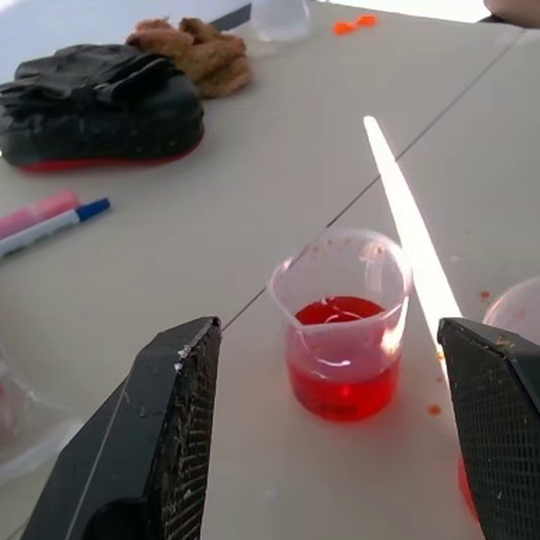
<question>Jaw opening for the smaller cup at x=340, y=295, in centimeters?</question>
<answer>6.7 cm</answer>
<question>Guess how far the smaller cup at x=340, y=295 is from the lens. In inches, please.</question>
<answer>12.7 in</answer>
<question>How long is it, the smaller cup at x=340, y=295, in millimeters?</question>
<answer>107 mm</answer>
